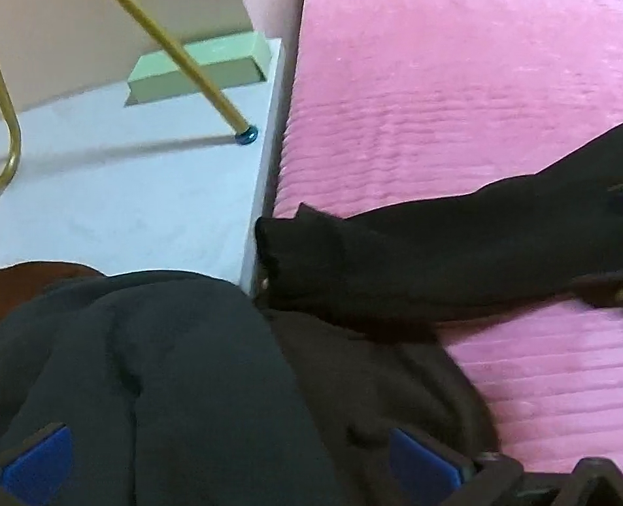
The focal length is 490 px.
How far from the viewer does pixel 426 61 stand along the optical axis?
59.5 cm

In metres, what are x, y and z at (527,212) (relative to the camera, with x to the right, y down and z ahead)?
(0.190, -0.040, 0.402)

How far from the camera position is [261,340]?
32.7cm

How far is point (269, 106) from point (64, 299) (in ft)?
1.113

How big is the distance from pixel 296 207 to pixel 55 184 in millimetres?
336

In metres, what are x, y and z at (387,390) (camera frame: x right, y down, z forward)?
(0.053, 0.091, 0.323)

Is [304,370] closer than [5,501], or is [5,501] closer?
[5,501]

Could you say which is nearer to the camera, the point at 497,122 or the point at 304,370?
the point at 304,370

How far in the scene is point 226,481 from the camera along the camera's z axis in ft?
0.881

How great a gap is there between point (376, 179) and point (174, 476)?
0.337 meters

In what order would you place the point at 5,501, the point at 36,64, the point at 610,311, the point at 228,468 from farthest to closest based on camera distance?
the point at 36,64, the point at 610,311, the point at 228,468, the point at 5,501

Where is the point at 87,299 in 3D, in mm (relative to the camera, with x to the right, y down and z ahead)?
(-194, 37, 396)

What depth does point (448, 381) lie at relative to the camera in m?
0.337

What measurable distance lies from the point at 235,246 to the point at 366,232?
0.448 ft

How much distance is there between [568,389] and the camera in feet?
1.105

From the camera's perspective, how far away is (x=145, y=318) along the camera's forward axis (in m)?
0.372

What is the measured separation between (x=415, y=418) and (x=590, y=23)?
67.4 centimetres

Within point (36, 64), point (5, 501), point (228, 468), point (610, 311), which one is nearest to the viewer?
point (5, 501)

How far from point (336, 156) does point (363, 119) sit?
0.065 meters

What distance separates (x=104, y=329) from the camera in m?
0.363

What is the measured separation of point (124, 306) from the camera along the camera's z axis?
1.249ft

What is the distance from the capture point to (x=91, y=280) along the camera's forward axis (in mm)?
406

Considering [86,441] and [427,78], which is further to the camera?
[427,78]
